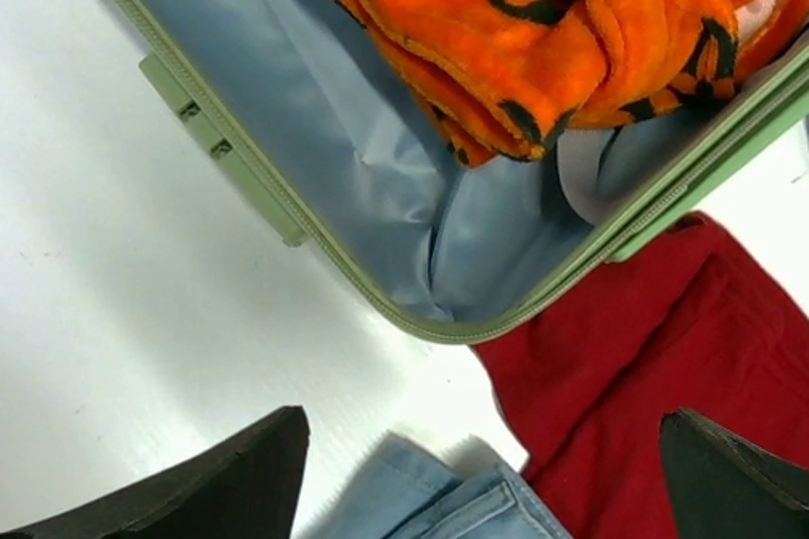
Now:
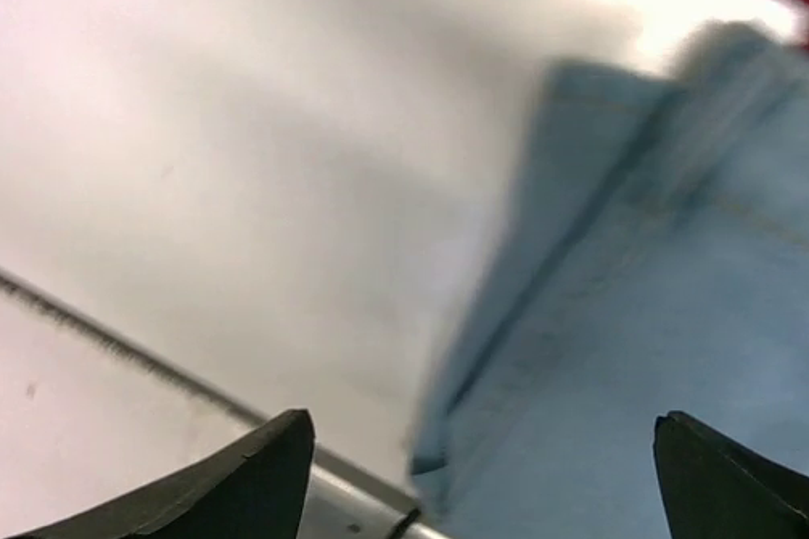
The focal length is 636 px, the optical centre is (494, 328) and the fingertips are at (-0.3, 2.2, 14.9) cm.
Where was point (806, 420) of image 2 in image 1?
out of view
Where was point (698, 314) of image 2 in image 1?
out of view
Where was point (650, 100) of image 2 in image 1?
[437, 480]
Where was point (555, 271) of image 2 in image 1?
out of view
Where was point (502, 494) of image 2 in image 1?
out of view
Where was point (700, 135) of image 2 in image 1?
[461, 516]
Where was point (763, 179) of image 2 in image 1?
out of view
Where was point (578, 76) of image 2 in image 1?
[405, 456]
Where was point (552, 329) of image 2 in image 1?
out of view
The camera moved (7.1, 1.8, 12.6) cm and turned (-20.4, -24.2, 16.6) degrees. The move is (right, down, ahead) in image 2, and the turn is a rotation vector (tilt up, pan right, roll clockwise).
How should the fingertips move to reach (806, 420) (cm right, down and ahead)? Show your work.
Match in image 1: out of view, so can't triangulate
Depth ≈ 22.5 cm
Right of the camera ≈ 11.2 cm
Down from the camera ≈ 3.3 cm
From the fingertips = (right, down, depth) - fingertips = (11.2, 3.3, 22.5) - (-0.3, 2.2, 14.9) = (11.5, 1.1, 7.6) cm
Would the fingertips close on that exact spot? no
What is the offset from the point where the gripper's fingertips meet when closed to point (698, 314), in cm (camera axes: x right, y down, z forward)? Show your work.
Match in image 1: out of view, so can't triangulate
Depth ≈ 21.5 cm
Right of the camera = (x - centre x) · depth / focal length = (698 - 494) · 21.5 / 636 = 6.9 cm
Down from the camera = (y - centre y) · depth / focal length = (314 - 328) · 21.5 / 636 = -0.5 cm
From the fingertips = (right, down, depth) - fingertips = (6.9, -0.5, 21.5) - (-0.3, 2.2, 14.9) = (7.2, -2.7, 6.6) cm
Would the fingertips close on that exact spot? no
